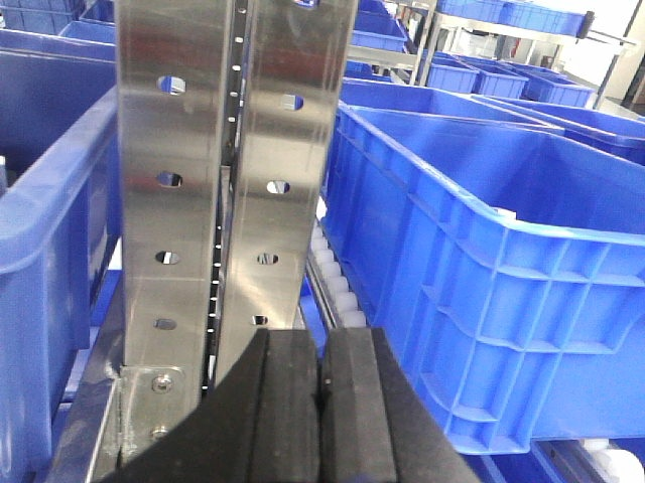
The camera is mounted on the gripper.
- Give the depth of the spot at (274, 382) relative to the camera.
A) 33.9 cm
B) 21.7 cm
C) 13.9 cm
D) 8.9 cm
- D)
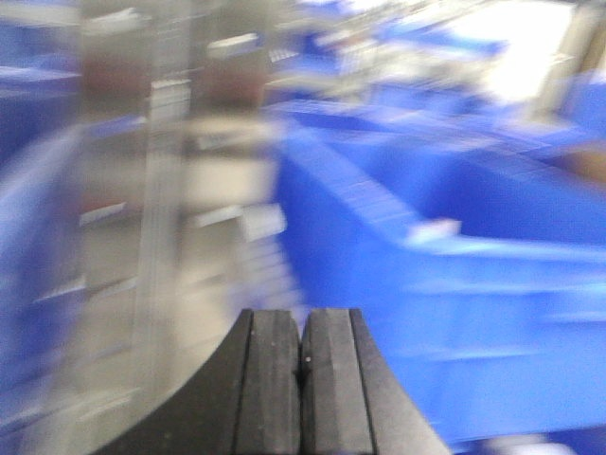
- Give the depth of the spot at (437, 183) relative to the camera.
A) 75.3 cm
B) 159.3 cm
- A)
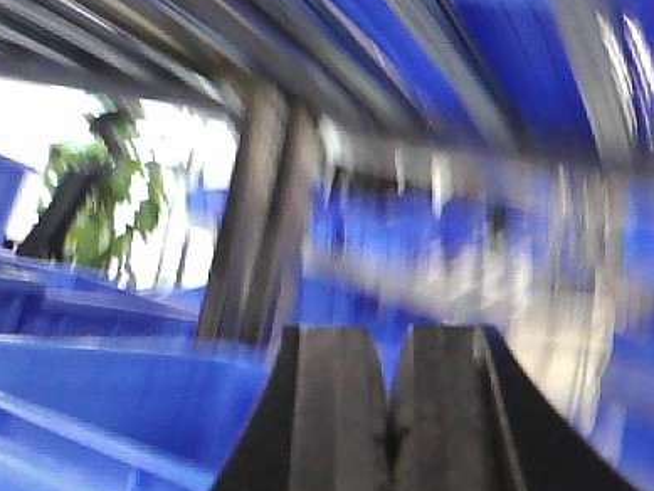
- Give the depth of the spot at (315, 379) relative to the camera.
A) 10.4 cm
B) 15.4 cm
- A)
